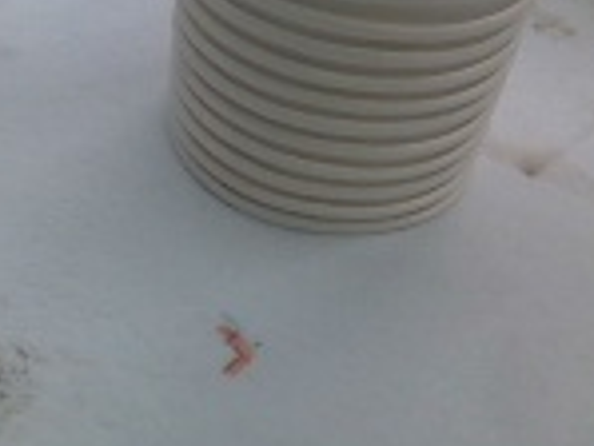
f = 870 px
The z-distance from the camera to point (217,201) is 7 inches.
The z-distance from the camera to the small red fleck at pixel (233,344) is 6 inches.
The z-distance from the camera to point (568,224) is 8 inches.
The z-distance from the camera to point (380,65) is 6 inches.
The z-distance from the camera to point (181,384) is 6 inches.
The z-distance from the camera to point (253,85) is 7 inches.
Point (584,256) sits 8 inches from the camera.
Measured in 3D, the distance from the small red fleck at pixel (233,344) to point (568,224) is 3 inches.
